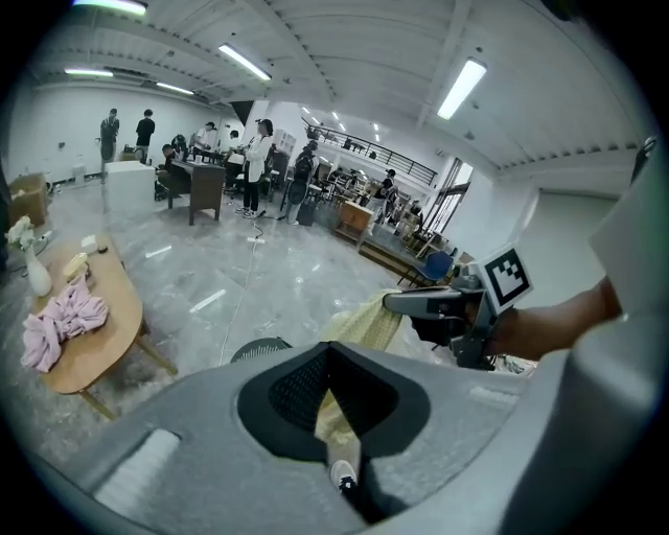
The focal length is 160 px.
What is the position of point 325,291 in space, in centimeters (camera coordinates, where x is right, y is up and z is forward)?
(-6.0, -27.0, 164.0)

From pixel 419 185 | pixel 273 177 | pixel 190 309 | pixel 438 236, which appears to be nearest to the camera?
pixel 190 309

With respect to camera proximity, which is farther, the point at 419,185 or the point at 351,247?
the point at 419,185

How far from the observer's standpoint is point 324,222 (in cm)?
364.1

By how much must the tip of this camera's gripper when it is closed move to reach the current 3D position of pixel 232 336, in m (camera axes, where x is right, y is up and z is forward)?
(-0.634, -0.403, 0.749)

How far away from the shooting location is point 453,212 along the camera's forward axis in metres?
3.60

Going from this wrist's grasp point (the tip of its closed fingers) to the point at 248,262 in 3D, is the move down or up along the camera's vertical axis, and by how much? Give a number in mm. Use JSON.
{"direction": "up", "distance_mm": 80}

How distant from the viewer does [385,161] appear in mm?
4171

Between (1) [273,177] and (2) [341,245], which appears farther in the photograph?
(1) [273,177]

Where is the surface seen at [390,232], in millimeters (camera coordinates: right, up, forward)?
(1774, 990, 4523)

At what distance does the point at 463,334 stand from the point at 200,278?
5.166ft

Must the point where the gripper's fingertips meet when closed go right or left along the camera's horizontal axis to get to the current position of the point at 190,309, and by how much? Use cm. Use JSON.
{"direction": "left", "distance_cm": 97.2}

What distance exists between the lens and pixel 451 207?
3827mm

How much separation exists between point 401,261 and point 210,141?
20.489 ft

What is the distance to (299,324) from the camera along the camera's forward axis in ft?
3.81

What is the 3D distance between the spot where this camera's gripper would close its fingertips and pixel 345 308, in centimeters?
146.3

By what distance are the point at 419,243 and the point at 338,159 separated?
3.42 meters

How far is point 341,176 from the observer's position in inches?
167.48

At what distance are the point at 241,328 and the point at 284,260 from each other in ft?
3.31

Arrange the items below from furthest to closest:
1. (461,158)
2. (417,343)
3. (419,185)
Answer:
(419,185) > (461,158) > (417,343)

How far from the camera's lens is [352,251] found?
2930mm

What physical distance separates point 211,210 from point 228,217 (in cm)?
40.3

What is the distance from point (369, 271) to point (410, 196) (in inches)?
144.18

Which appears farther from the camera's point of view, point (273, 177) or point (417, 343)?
point (273, 177)

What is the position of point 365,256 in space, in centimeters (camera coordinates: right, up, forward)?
(64.3, 16.8, 294.2)

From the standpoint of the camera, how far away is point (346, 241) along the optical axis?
3.24 meters

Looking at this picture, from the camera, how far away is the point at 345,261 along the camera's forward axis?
95.39 inches
